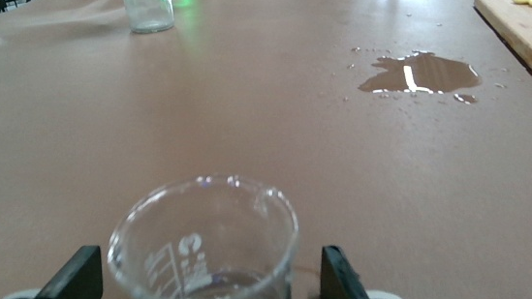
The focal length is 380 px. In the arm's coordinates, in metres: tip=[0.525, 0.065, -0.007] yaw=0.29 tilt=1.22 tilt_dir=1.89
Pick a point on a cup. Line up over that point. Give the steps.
Cup: pixel (202, 253)
Going straight down, the gripper lands at: (215, 257)
Error right in the image ≈ -0.005 m
Error up in the image ≈ 0.003 m
Image right, in the arm's axes = (cos(yaw), sin(yaw)) = (cos(0.29), sin(0.29)) = (0.958, 0.286)
Image up, in the arm's axes = (-sin(yaw), cos(yaw)) = (-0.286, 0.958)
Move = error right · image right + error up · image up = -0.005 · (0.958, 0.286) + 0.003 · (-0.286, 0.958) = (-0.006, 0.001) m
Target = tip + move = (0.525, 0.065) + (-0.006, 0.001) = (0.519, 0.066) m
Length of the move = √((-0.006)² + 0.001²) = 0.006 m
Lined up before moving (within 0.02 m)? 0.006 < 0.02, so yes
